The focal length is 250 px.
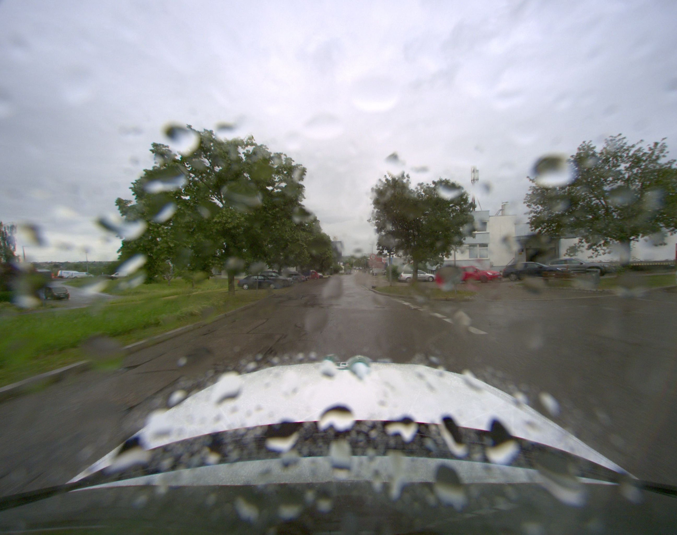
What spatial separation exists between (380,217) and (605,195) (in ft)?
40.3

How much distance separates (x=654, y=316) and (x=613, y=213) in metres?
11.9

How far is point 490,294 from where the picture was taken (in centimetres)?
1268

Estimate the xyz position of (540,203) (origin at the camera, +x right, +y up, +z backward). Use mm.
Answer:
(11089, 3454, -14233)

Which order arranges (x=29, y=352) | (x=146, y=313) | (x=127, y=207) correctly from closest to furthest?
1. (x=29, y=352)
2. (x=146, y=313)
3. (x=127, y=207)

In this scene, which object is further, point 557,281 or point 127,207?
point 557,281

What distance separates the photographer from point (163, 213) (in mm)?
12582

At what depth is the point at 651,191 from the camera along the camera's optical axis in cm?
1315

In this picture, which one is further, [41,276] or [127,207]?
[41,276]

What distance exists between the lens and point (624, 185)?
1398 centimetres

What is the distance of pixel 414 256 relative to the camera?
15.3 meters

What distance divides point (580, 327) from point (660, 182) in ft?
43.3

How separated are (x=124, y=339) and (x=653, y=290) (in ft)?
58.4

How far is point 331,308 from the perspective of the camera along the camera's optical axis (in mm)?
9675

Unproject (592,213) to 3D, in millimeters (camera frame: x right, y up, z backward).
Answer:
(12663, 2620, -12869)

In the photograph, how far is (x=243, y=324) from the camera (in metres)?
7.03

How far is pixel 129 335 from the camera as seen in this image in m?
5.90

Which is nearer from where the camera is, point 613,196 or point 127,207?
point 127,207

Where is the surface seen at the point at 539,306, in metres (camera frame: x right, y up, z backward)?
(6.86, -1.38, -8.85)

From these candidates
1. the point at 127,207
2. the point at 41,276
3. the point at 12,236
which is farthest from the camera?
the point at 12,236

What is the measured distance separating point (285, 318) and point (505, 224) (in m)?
32.8

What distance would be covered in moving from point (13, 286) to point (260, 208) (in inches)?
1713

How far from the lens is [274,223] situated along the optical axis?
536 inches
